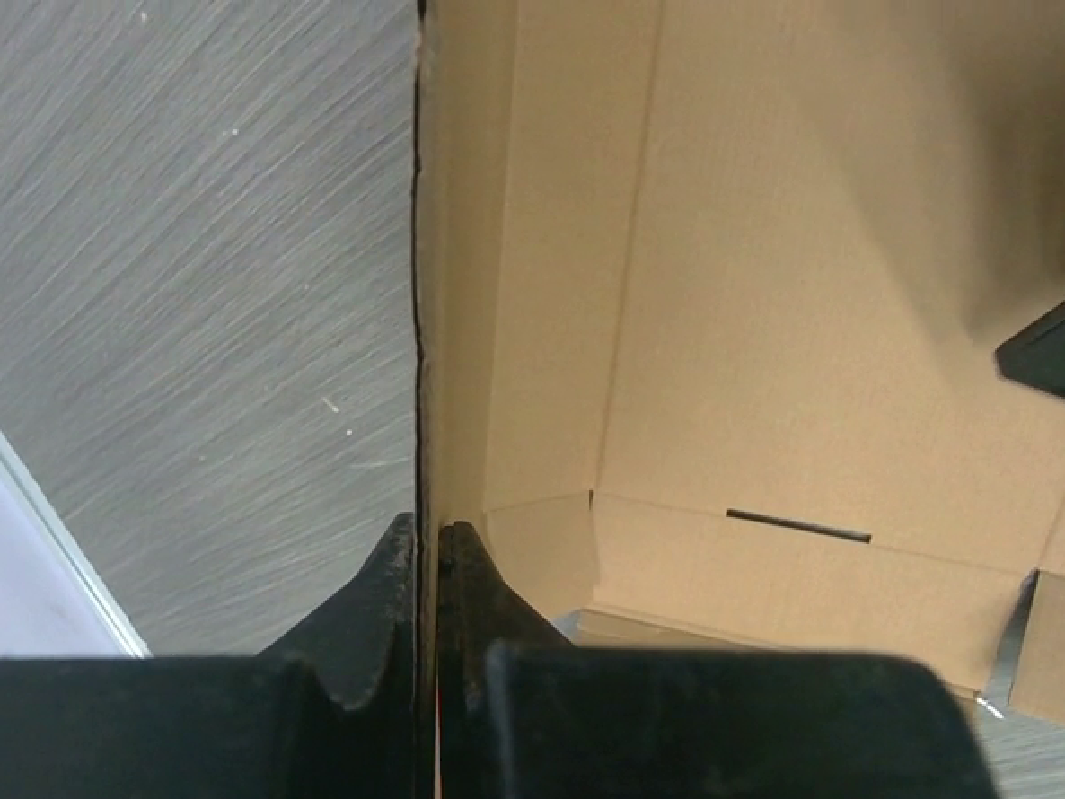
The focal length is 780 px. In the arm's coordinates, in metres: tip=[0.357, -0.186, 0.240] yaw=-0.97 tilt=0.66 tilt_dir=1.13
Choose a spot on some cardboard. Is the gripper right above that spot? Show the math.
Cardboard: at (767, 196)
Spot straight below the gripper: (614, 337)
Offset right in the image: about 0.056 m
Offset up in the image: about 0.060 m
Image right, in the arm's axes = (cos(yaw), sin(yaw)) = (cos(-0.97), sin(-0.97)) = (0.565, -0.825)
Image up, in the arm's axes = (-sin(yaw), cos(yaw)) = (0.825, 0.565)
Move = offset right * image right + offset up * image up = 0.056 * (0.565, -0.825) + 0.060 * (0.825, 0.565) = (0.081, -0.012) m
New position = tip + move = (0.357, -0.186) + (0.081, -0.012) = (0.438, -0.198) m
Distance to move = sqrt(0.081^2 + (-0.012)^2) = 0.082 m
Lined up (within 0.02 m)? 0.082 >= 0.02, so no
